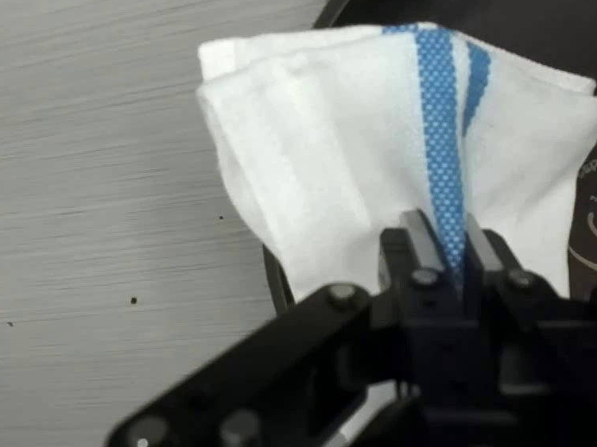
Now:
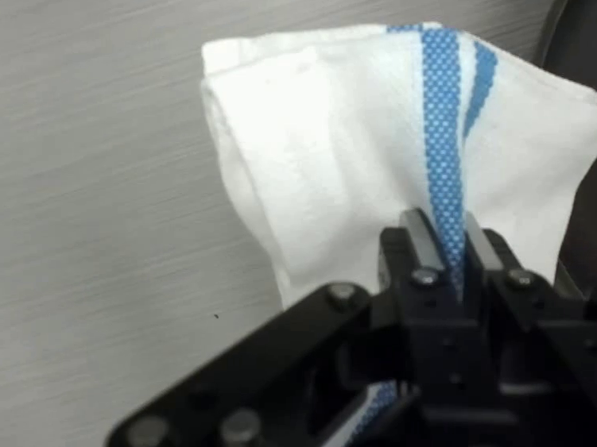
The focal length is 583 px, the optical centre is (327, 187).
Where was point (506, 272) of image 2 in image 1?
on the gripper
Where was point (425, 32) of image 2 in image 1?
moved
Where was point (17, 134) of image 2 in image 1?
out of view
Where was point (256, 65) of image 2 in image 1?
moved
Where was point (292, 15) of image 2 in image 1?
[68, 8]
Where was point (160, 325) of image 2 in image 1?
out of view
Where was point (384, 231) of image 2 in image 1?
moved
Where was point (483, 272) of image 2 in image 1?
on the gripper
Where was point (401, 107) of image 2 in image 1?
moved
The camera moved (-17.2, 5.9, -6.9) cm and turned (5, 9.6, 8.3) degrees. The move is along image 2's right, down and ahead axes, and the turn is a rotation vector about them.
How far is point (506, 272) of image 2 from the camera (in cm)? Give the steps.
In image 1: it moves with the camera, so can't triangulate
Depth by eye ≈ 13.3 cm
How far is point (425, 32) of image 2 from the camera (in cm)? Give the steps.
In image 1: it moved, so can't triangulate
Depth by eye ≈ 15.6 cm
